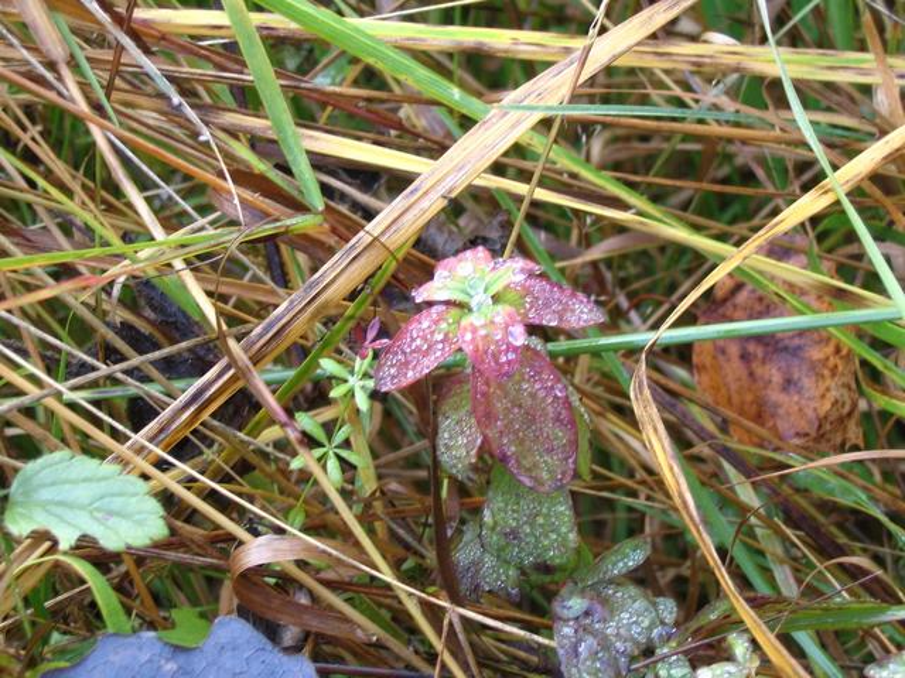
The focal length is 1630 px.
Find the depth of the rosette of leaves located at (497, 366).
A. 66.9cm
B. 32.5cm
B
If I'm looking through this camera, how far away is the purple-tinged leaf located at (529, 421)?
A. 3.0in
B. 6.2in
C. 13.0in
C
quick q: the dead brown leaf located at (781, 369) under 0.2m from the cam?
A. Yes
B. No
B
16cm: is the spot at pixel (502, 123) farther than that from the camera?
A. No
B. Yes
B
